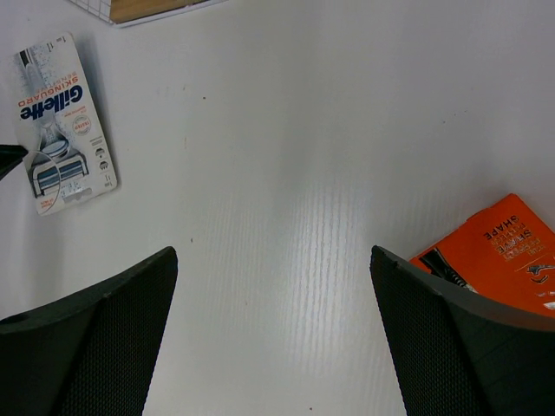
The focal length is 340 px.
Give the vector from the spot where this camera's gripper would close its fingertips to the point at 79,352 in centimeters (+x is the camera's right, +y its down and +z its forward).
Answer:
(-4.3, 1.2, -7.3)

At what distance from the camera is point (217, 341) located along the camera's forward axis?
0.311 metres

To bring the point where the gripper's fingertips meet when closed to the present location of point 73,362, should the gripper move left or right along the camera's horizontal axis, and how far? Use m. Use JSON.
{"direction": "left", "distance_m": 0.043}

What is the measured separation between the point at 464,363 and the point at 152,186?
334mm

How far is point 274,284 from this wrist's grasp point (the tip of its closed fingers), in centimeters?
14.2

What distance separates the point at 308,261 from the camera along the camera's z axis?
27.0cm

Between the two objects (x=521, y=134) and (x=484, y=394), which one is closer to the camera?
(x=484, y=394)

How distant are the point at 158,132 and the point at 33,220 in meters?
0.259

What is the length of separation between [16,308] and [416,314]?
0.572m

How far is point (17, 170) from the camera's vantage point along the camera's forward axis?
0.489 meters

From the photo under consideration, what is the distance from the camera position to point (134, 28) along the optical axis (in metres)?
0.374

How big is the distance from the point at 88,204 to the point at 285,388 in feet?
1.018

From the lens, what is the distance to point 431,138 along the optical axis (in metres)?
0.230

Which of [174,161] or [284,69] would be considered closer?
[284,69]

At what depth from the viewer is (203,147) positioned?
32.4cm

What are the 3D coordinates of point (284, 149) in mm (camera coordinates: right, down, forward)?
(7, -49, 283)

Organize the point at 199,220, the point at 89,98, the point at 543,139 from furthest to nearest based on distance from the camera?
the point at 89,98
the point at 199,220
the point at 543,139

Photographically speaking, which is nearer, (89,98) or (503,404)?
(503,404)

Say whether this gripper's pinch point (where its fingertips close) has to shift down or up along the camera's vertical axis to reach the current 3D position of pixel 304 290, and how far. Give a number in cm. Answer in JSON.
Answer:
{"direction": "down", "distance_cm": 4.5}

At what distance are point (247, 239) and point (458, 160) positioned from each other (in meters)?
0.174

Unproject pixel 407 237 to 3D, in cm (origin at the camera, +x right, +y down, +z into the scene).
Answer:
(9.2, 2.0, 23.6)

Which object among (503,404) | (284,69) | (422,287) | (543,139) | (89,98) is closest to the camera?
(503,404)

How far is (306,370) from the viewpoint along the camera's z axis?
0.882 feet

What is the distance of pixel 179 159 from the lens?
0.338m

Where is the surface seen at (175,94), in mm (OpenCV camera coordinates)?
(-102, -117, 343)

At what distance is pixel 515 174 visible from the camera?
20.7cm

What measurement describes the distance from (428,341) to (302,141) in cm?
20.5
